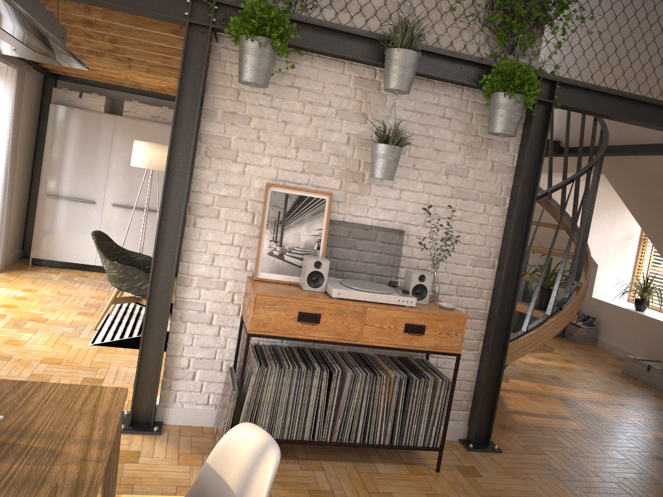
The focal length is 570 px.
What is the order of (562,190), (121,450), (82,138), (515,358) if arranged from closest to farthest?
(121,450)
(515,358)
(562,190)
(82,138)

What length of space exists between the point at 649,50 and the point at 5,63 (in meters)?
5.99

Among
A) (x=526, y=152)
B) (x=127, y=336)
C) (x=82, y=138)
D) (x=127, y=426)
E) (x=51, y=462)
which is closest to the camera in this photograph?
(x=51, y=462)

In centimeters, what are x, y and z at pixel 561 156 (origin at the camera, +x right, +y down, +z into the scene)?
(272, -79, 677)

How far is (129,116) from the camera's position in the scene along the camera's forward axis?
718 cm

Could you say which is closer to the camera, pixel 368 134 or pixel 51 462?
pixel 51 462

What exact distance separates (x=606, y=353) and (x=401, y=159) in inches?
213

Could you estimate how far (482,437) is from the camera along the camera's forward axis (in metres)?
3.95

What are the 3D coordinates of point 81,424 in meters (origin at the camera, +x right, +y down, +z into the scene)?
(-0.75, 0.60, 1.73)

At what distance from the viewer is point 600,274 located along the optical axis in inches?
321

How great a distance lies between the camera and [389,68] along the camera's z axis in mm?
3342

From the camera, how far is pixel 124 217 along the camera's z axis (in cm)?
725

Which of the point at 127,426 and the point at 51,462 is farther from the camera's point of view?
the point at 127,426

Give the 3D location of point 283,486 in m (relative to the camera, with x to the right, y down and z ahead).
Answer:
(-0.25, 1.37, 2.98)

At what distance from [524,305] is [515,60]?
206 centimetres

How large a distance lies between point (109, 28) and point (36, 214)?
12.7 feet

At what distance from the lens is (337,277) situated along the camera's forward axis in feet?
11.7

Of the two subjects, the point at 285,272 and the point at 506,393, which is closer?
the point at 285,272

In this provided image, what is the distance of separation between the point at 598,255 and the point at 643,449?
4219 millimetres

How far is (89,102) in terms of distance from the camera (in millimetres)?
7062

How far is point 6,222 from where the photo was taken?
6.38 meters

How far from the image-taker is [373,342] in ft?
10.6

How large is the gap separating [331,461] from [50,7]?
3243mm
